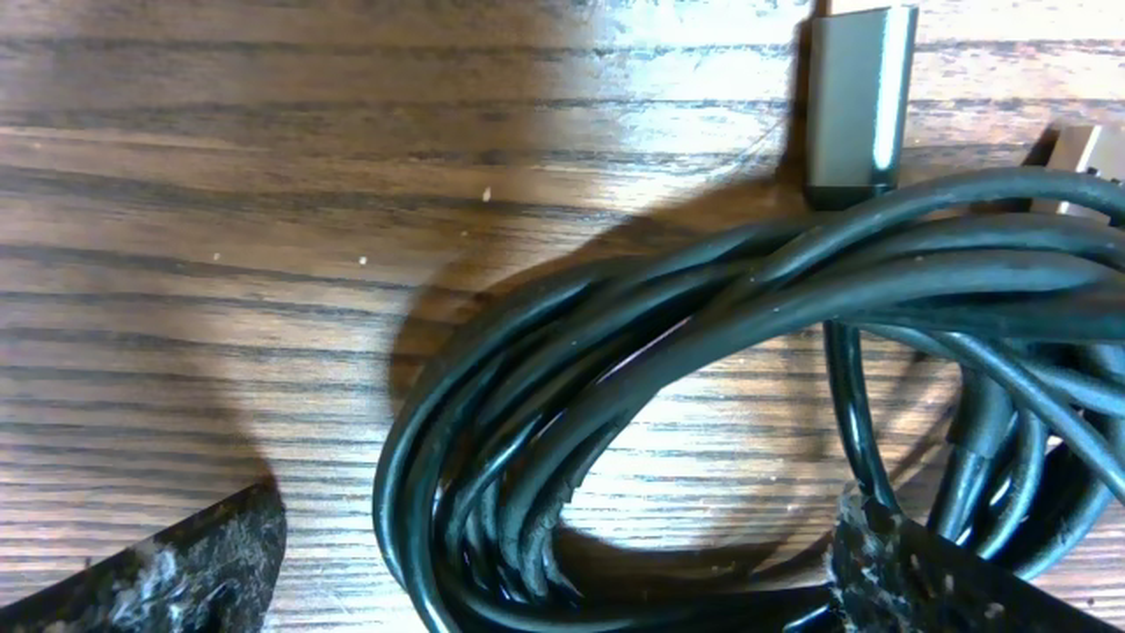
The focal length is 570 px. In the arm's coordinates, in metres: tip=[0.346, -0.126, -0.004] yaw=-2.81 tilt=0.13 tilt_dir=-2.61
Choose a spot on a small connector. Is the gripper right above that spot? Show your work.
Small connector: pixel (1087, 152)
Going straight down, the gripper lands at: (559, 519)
Gap right in the picture ≈ 0.074 m
Gap up in the picture ≈ 0.058 m
Picture right, in the arm's axes = (cos(yaw), sin(yaw)) = (cos(-2.81), sin(-2.81)) = (-0.946, -0.326)
Picture up, in the arm's axes = (-sin(yaw), cos(yaw)) = (0.326, -0.946)
Move = gap right × picture right + gap up × picture up = 0.074 × (-0.946, -0.326) + 0.058 × (0.326, -0.946) = (-0.051, -0.079) m
New position = tip + move = (0.346, -0.126) + (-0.051, -0.079) = (0.295, -0.205) m
Distance to move = √((-0.051)² + (-0.079)²) = 0.094 m
Lined up (within 0.02 m)? 0.094 ≥ 0.02, so no
